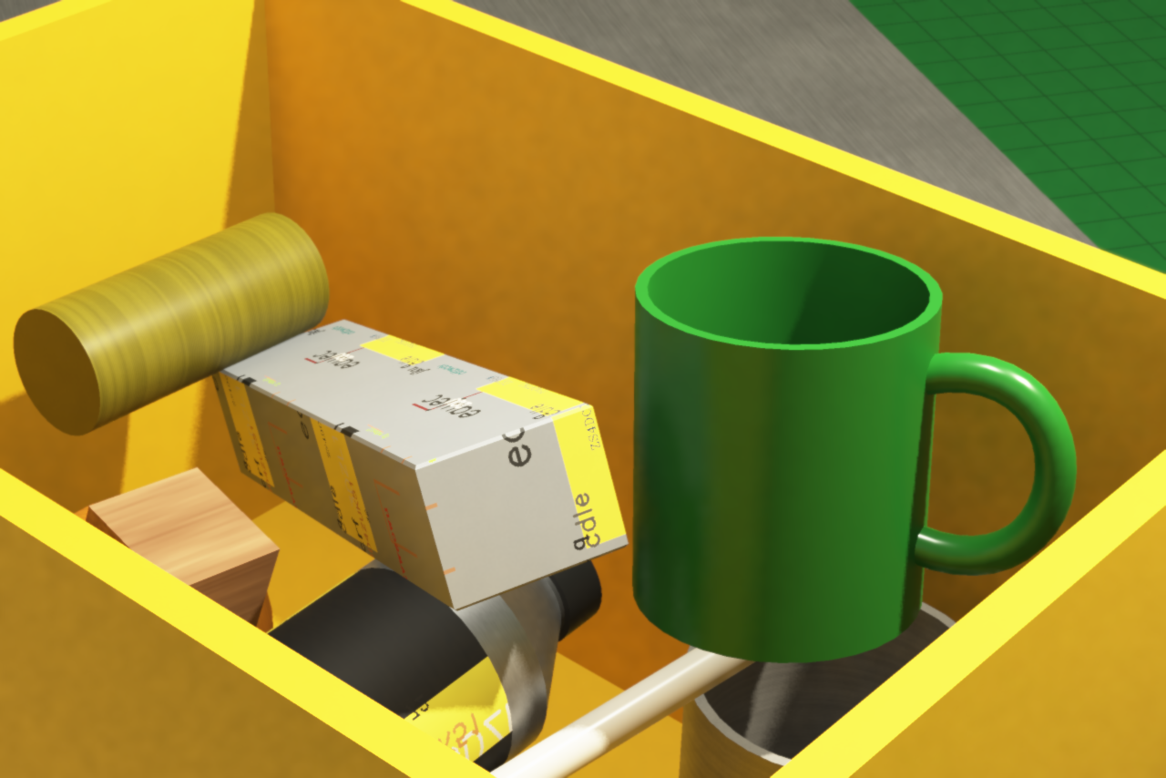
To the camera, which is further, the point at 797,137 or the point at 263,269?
the point at 263,269

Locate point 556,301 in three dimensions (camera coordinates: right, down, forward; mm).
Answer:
(-8, -27, 726)

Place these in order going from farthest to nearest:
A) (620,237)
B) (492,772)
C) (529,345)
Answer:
1. (529,345)
2. (620,237)
3. (492,772)

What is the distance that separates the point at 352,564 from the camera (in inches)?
32.91

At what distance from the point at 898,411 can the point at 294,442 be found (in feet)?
0.573

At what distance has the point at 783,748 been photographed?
683 millimetres

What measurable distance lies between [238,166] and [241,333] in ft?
0.351

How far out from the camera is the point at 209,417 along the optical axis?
0.818 metres

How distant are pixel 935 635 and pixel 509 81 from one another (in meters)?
0.207

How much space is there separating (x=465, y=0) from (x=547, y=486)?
764 millimetres

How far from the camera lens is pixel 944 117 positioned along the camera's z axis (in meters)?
1.165

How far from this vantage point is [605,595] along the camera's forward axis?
0.768 metres

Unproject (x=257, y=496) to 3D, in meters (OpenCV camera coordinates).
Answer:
(-0.119, 0.039, 0.854)

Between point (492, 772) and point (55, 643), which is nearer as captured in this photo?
point (55, 643)

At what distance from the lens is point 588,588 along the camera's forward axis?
0.626 metres

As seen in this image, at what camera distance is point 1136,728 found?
1.782 ft

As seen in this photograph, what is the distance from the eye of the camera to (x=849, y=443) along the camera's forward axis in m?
0.553

